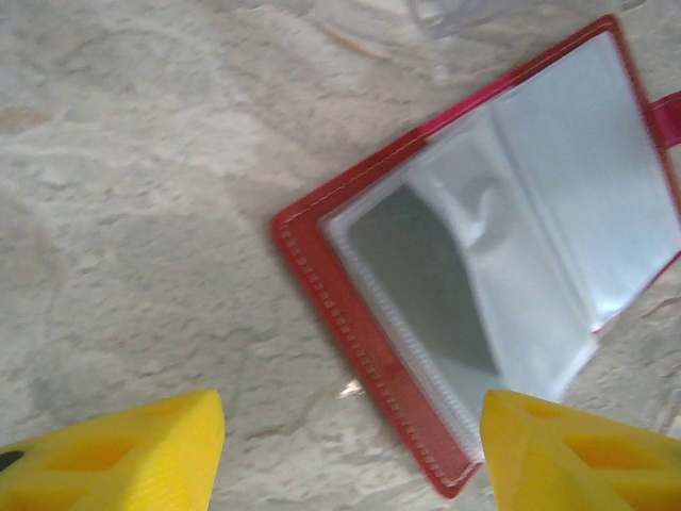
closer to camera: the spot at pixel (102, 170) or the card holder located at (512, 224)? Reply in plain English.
The nearer one is the spot at pixel (102, 170).
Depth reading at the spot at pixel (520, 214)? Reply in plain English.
15 cm.
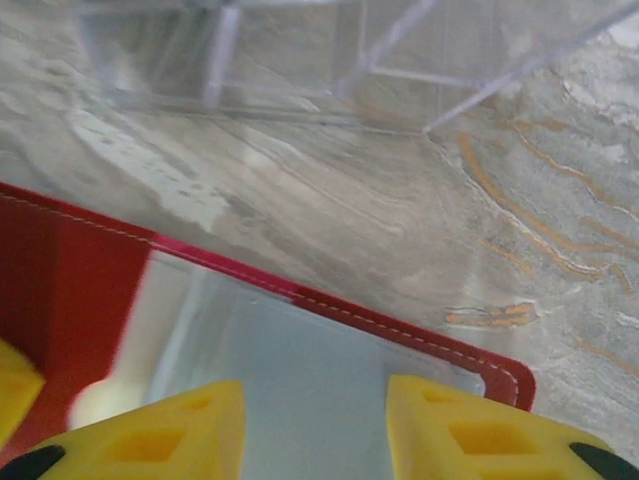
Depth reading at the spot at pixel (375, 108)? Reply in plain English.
12 cm.
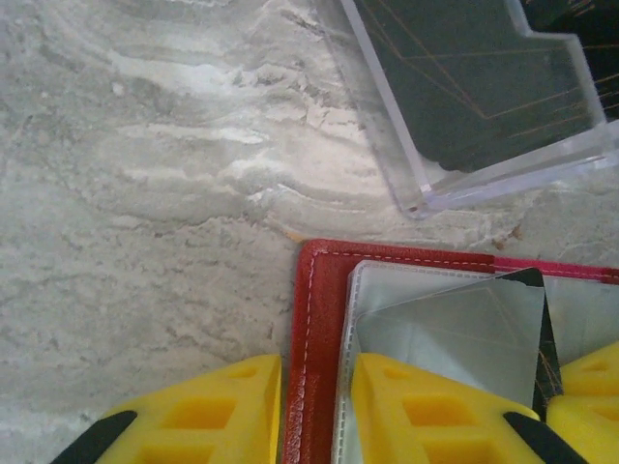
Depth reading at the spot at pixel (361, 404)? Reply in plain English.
9 cm.
